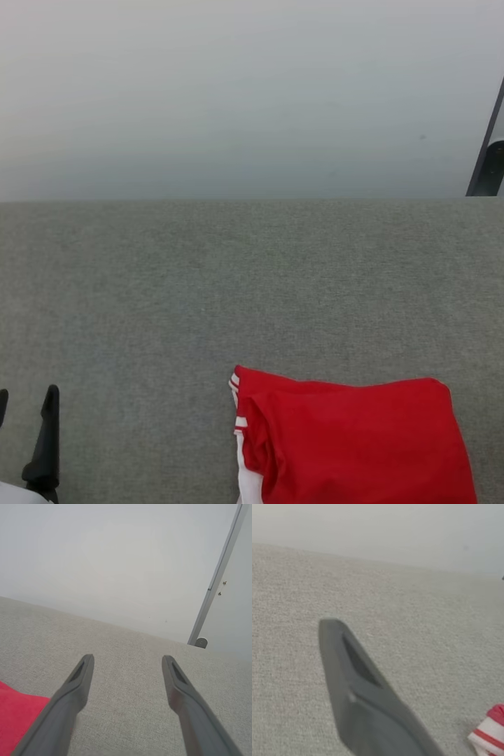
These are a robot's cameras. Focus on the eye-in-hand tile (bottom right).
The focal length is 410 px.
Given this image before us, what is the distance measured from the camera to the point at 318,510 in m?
0.622

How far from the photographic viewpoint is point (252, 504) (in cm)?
58.1

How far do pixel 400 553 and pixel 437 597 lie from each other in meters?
0.346

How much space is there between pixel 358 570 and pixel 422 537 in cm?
34.4

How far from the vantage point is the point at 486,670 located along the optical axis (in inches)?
12.88

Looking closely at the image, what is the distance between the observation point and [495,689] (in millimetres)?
315

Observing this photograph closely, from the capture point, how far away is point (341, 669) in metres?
0.085

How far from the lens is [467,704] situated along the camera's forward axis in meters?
0.297

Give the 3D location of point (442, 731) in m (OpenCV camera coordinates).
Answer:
(0.035, 0.059, 0.274)

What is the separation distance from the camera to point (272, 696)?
0.249 m

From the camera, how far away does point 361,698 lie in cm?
8.0

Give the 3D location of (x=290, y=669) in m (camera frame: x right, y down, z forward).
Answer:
(-0.055, 0.027, 0.270)

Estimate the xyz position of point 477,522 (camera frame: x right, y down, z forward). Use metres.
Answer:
(0.159, -0.177, 0.728)

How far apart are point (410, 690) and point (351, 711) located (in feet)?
0.690

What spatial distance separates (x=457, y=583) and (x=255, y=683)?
242 mm

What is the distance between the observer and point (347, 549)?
0.685 m

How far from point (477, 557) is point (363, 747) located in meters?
0.733
